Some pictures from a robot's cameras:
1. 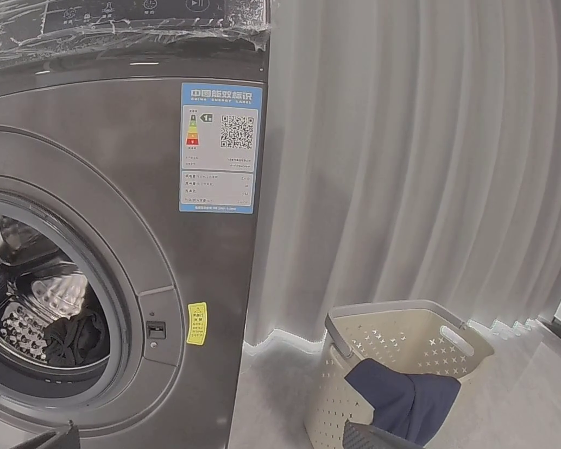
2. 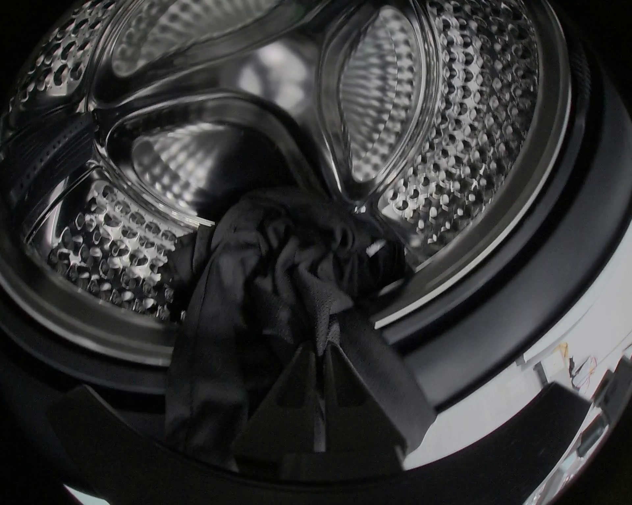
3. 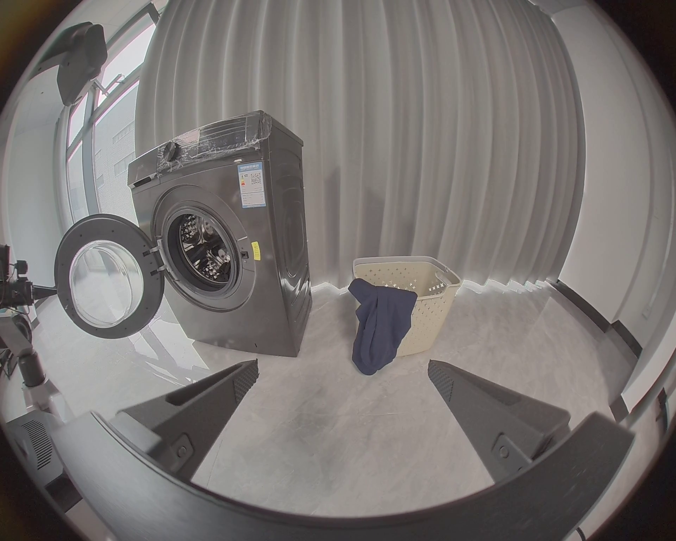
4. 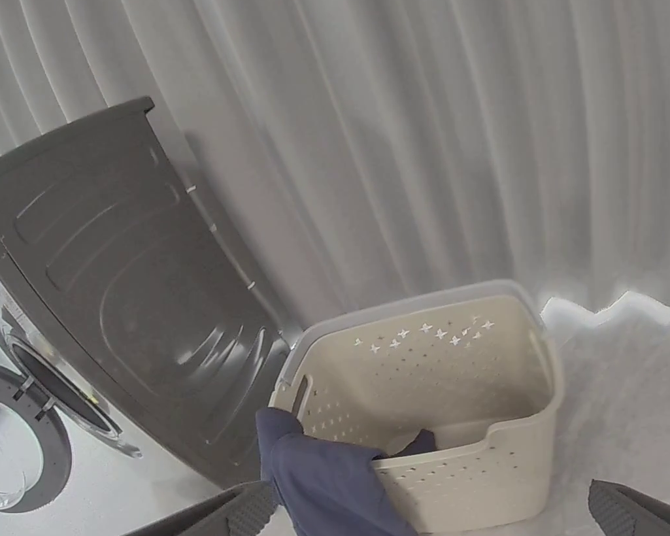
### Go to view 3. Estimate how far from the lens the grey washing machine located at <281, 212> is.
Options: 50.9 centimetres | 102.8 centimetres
50.9 centimetres

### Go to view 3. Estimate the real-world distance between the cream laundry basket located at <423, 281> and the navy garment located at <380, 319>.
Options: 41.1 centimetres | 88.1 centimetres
41.1 centimetres

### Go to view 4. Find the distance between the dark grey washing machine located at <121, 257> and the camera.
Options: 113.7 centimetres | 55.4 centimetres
55.4 centimetres

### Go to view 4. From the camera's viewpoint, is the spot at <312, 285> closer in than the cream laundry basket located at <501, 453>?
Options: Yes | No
No

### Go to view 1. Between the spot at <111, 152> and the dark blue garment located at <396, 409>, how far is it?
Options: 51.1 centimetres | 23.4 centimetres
51.1 centimetres

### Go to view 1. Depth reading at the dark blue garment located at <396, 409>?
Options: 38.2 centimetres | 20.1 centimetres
38.2 centimetres

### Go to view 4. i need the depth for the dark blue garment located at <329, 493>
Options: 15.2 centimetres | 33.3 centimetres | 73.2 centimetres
33.3 centimetres

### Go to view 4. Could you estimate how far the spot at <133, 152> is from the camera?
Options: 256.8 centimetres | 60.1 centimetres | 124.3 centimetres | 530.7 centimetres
60.1 centimetres

